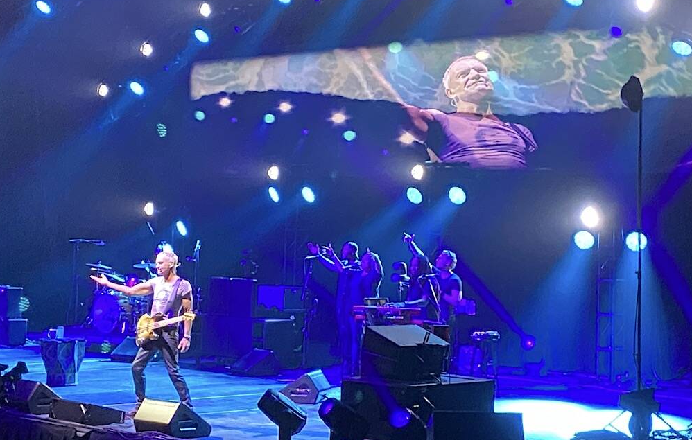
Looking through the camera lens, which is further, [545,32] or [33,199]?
[33,199]

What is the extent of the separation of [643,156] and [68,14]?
9146 mm

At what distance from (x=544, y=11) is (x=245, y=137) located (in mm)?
6685

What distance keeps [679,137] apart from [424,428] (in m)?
7.70

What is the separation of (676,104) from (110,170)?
461 inches

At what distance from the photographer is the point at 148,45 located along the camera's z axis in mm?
17975

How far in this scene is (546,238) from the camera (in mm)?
15370

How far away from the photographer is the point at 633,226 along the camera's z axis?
14.4m

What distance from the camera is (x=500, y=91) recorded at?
48.0ft

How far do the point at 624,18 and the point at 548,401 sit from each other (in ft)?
17.3

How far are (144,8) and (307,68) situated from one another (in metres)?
2.93

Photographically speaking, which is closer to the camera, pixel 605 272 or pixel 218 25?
pixel 605 272

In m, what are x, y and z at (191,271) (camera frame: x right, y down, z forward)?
(-3.01, 1.00, 19.02)

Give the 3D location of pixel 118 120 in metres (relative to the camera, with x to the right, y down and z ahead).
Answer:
(-4.53, -1.98, 19.55)

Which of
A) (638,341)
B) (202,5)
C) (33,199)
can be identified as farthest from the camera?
(33,199)

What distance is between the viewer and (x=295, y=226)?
17.6 m

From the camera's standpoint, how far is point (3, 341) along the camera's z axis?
61.4 feet

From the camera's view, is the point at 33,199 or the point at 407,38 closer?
the point at 407,38

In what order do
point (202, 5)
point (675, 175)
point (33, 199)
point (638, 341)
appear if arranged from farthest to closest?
point (33, 199) > point (202, 5) > point (675, 175) > point (638, 341)

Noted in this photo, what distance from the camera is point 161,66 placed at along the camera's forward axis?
736 inches

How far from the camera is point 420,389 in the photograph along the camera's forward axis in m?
7.75

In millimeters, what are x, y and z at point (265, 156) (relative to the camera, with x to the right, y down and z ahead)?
(-1489, -1174, 18186)

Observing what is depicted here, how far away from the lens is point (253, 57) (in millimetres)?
17895
